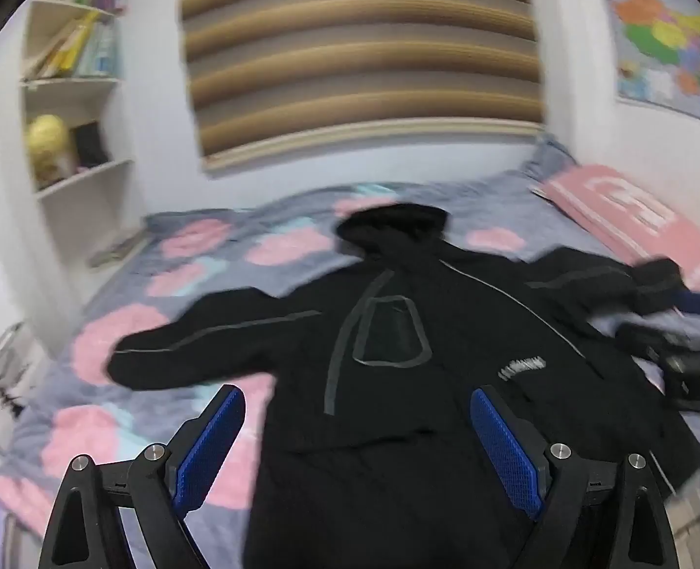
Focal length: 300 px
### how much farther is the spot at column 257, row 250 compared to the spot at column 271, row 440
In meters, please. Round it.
0.64 m

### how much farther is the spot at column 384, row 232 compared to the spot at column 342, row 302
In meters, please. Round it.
0.16 m

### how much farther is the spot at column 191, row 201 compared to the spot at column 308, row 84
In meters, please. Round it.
0.16 m

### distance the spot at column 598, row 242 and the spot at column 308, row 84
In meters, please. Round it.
1.05 m

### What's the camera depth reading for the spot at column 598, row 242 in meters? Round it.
0.65 m

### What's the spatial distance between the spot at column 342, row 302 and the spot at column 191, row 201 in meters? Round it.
0.83 m

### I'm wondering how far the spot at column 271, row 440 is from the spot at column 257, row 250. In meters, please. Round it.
0.74 m

